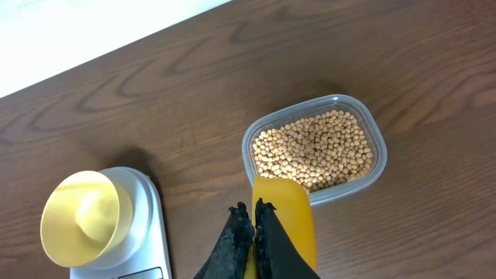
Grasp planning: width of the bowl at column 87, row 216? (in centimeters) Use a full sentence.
Edge to edge, the bowl at column 87, row 216 spans 12.2 cm.
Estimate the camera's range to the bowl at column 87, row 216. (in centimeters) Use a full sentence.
The bowl at column 87, row 216 appears at a camera distance of 36.8 cm.
